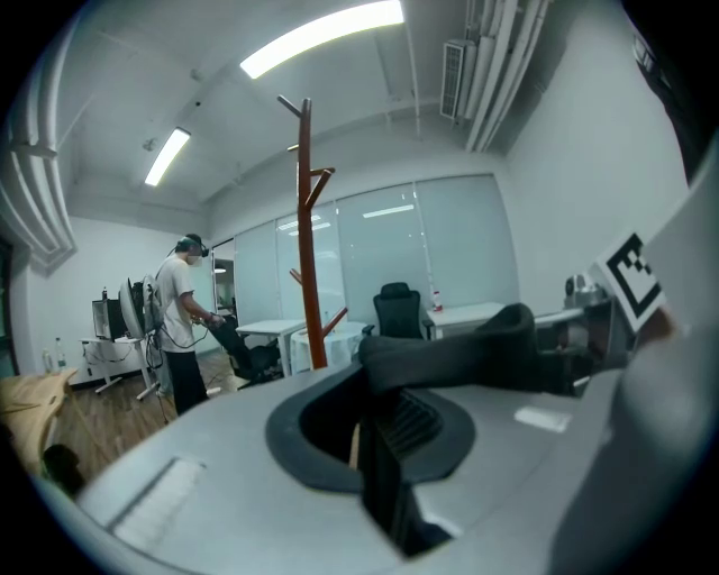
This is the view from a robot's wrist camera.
Which is the closer of the two, the point at (x=489, y=212) or the point at (x=316, y=334)?
the point at (x=316, y=334)

Which is the closer of the two, the point at (x=390, y=274) or the coat rack near (x=306, y=236)?
the coat rack near (x=306, y=236)

Which is the closer of the two, the point at (x=500, y=230) or the point at (x=231, y=216)?
the point at (x=500, y=230)

Which is the closer of the two, the point at (x=357, y=246) or the point at (x=216, y=257)?
the point at (x=357, y=246)

distance the coat rack near (x=306, y=236) and the point at (x=500, y=230)
(Unit: metres) A rough figure will do.
2.4 m

